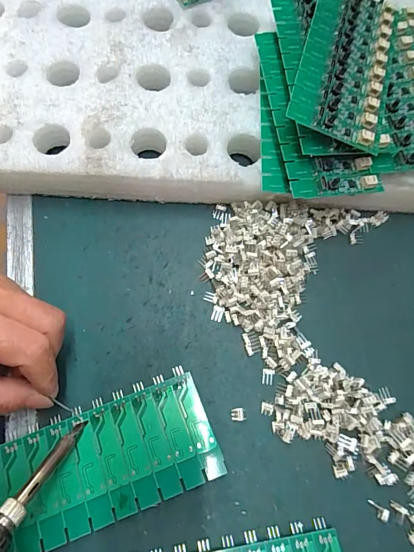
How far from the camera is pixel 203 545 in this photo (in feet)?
0.710

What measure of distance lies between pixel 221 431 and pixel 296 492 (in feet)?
0.187

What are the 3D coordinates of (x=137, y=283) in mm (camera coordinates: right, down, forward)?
(-53, 5, 265)

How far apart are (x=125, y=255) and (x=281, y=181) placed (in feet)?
0.401

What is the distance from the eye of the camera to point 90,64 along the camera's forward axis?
28.0 cm

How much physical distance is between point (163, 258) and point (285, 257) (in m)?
0.087

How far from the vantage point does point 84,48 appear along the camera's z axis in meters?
0.282

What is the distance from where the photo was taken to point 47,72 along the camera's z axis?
27.4 cm

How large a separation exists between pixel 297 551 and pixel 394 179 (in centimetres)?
24.4

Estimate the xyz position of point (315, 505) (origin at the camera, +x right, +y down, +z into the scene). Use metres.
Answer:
(0.063, 0.139, 0.232)

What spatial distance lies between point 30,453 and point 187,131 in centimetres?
23.9

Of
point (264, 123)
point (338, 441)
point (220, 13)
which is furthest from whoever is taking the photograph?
point (220, 13)

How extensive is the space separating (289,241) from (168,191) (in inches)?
3.69

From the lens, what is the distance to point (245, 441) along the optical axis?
9.42 inches

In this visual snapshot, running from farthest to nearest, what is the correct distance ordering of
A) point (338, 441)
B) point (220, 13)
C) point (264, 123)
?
1. point (220, 13)
2. point (264, 123)
3. point (338, 441)

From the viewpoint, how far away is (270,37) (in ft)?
0.937

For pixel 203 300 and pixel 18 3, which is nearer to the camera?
pixel 203 300

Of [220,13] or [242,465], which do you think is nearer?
[242,465]

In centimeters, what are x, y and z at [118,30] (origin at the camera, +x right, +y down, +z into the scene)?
(-7.4, -19.6, 29.0)

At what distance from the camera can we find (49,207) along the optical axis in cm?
27.8

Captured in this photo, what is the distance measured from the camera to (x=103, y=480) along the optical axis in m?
0.214

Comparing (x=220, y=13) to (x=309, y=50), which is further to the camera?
(x=220, y=13)

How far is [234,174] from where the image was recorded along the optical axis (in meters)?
0.261
